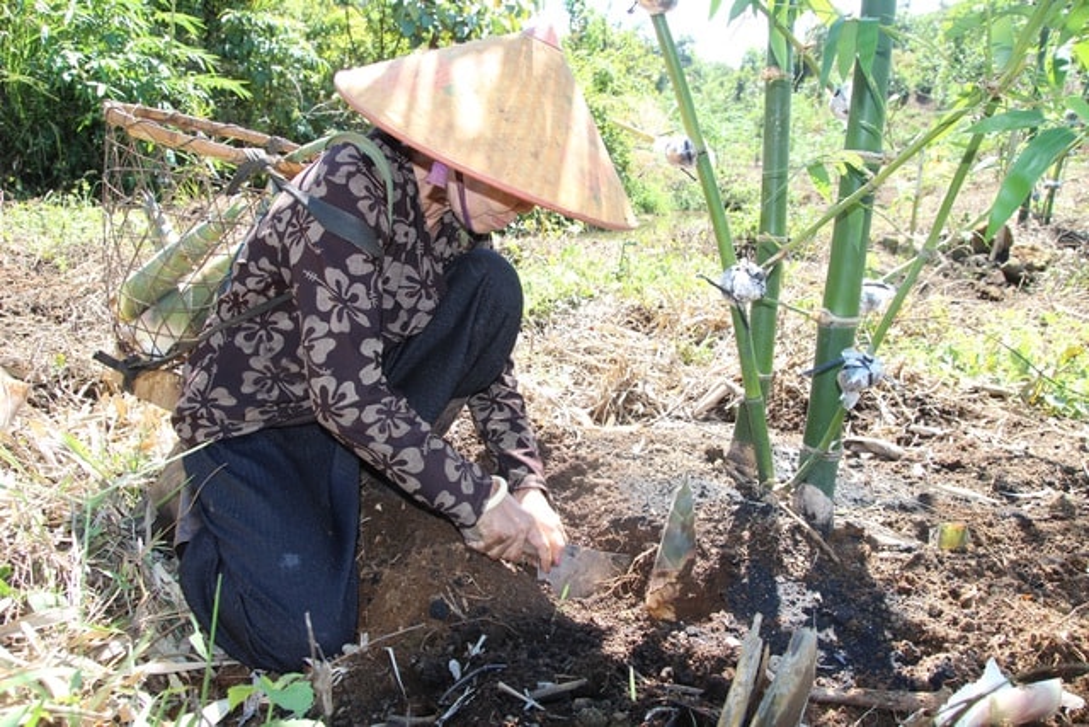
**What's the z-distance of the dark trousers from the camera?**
204 centimetres

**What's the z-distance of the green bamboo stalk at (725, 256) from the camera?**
186 centimetres

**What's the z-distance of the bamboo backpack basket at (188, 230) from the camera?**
203 centimetres

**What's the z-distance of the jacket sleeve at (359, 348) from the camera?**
176 centimetres

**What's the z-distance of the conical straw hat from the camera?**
166 centimetres

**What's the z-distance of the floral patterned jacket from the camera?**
175 centimetres

